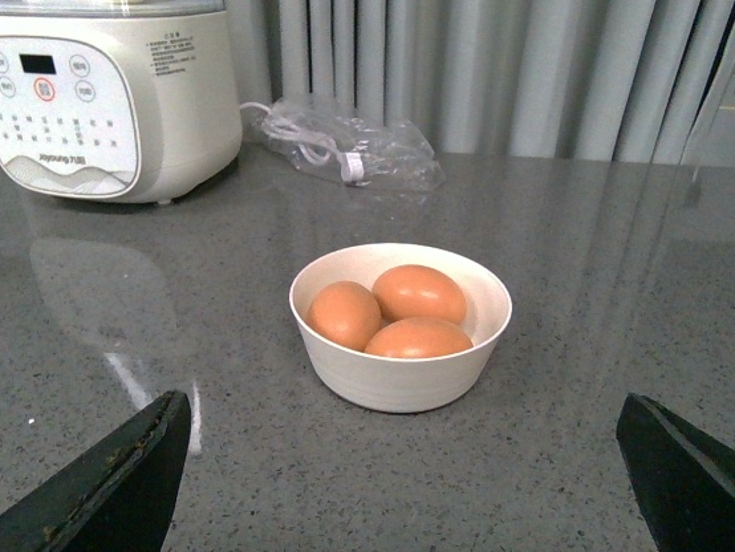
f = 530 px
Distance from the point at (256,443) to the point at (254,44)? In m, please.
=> Close to 0.547 meters.
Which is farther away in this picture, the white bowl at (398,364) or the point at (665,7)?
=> The point at (665,7) lies farther out.
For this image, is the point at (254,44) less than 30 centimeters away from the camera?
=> no
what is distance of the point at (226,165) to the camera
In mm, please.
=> The depth is 560 millimeters.
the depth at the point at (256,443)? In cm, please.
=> Around 25.2 centimeters.
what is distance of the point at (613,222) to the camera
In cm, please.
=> 50.6 centimeters.
